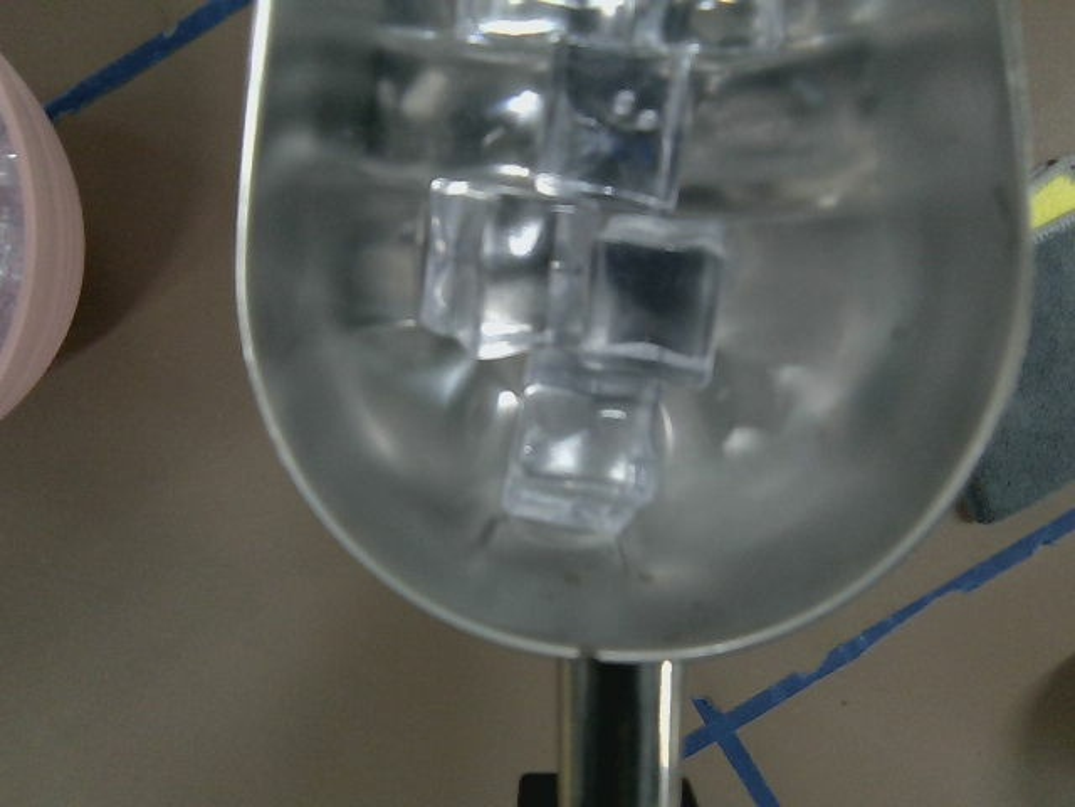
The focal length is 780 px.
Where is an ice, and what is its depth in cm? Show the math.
Position in the image: (583, 461)
Opposite edges: (572, 528), (602, 372)
Size in pixels = sqrt((602 - 572)^2 + (528 - 372)^2) = 159 px
Real size: about 1.9 cm
Distance from the camera = focal length * real size / size in pixels = 780 * 1.9 / 159 = 9.3 cm
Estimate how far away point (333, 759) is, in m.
0.364
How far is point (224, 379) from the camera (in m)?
0.344
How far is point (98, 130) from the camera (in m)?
0.332
